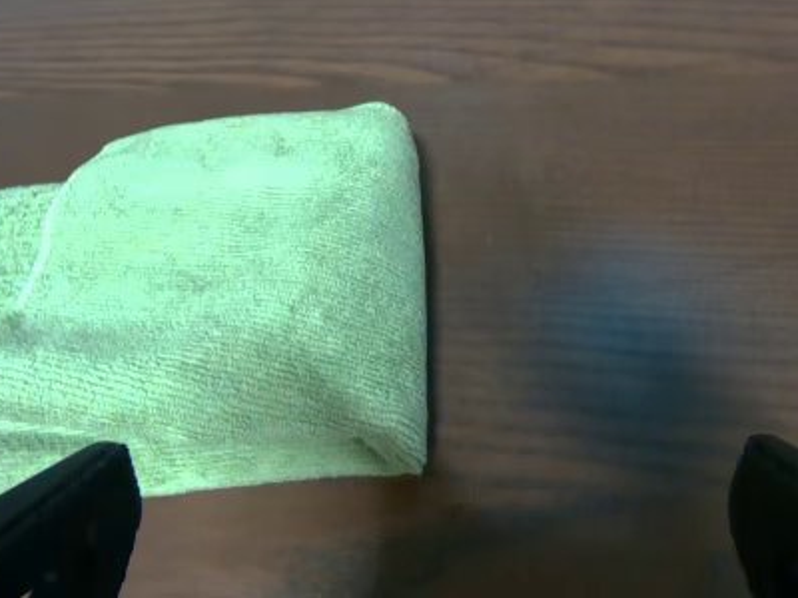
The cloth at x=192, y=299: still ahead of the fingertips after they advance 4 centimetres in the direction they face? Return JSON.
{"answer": true}
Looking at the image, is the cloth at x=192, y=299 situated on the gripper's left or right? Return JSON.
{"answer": "left"}
